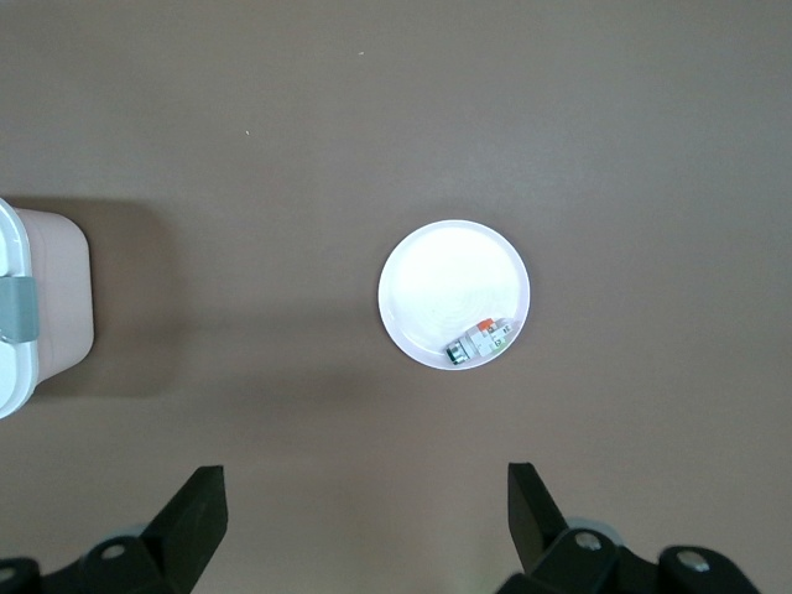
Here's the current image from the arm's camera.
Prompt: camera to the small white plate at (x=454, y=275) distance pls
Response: Around 23.4 inches.

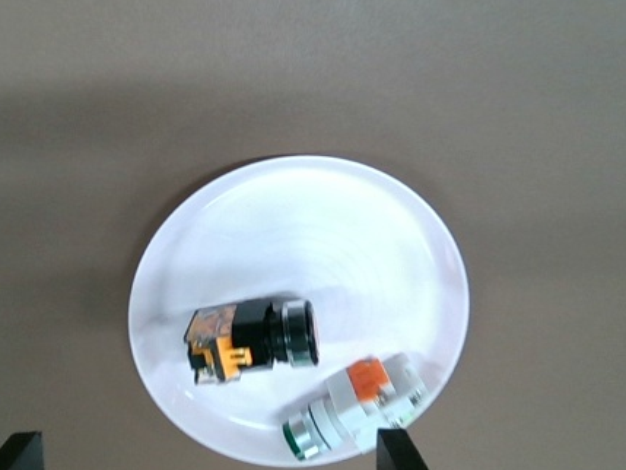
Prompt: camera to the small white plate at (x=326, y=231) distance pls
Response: Around 12.1 inches.

